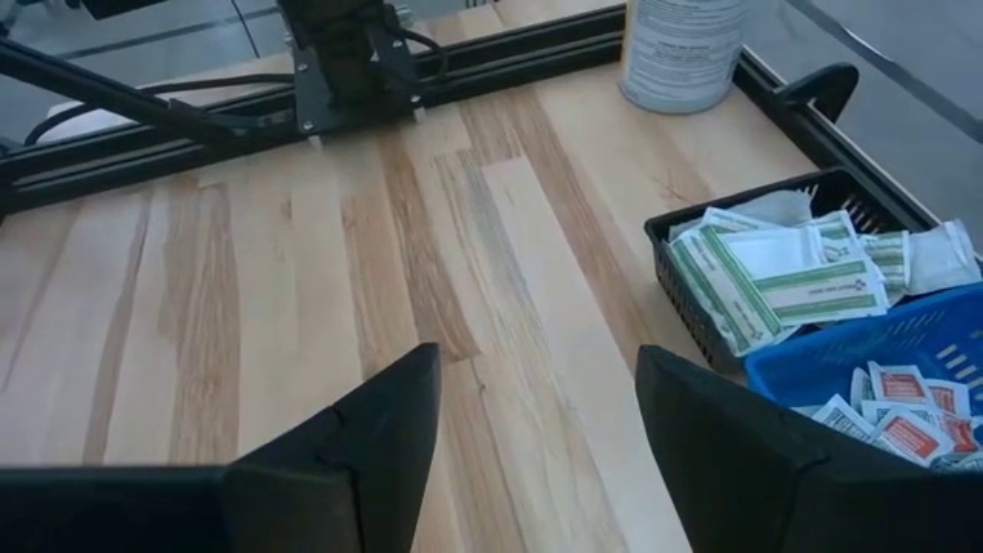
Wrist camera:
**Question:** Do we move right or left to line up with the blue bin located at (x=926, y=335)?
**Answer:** Right

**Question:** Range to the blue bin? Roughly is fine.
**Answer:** About 0.30 m

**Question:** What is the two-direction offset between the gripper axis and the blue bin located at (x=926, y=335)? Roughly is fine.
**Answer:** 0.25 m to the right and 0.08 m down

